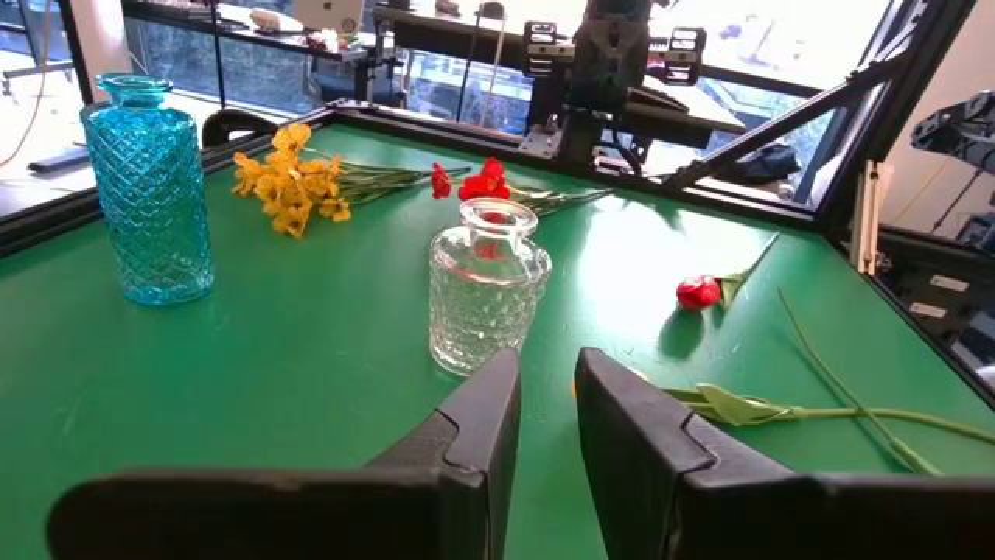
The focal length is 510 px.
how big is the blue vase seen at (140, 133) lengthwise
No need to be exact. 14 centimetres
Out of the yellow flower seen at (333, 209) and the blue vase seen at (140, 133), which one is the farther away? the yellow flower
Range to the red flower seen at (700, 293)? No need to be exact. 44 centimetres
